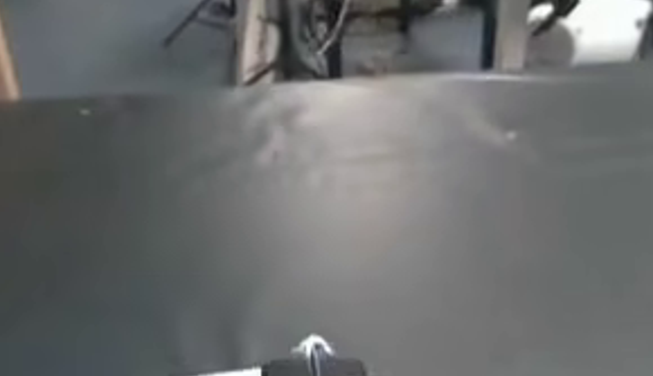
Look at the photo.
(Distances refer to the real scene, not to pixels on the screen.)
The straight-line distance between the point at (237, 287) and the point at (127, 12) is 3743 mm.
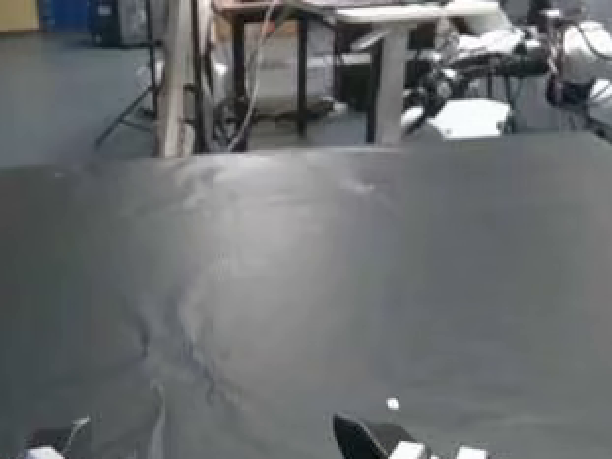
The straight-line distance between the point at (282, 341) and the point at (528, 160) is 351 mm.
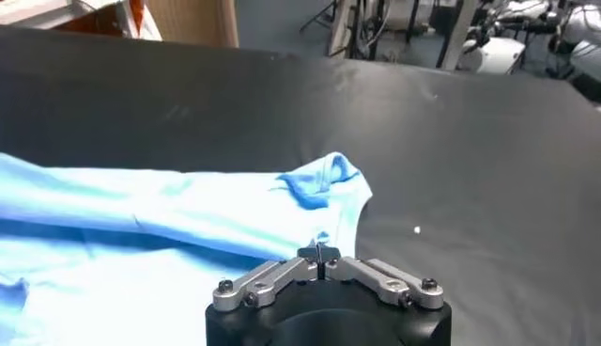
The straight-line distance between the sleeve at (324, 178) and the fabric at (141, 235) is 167 mm.
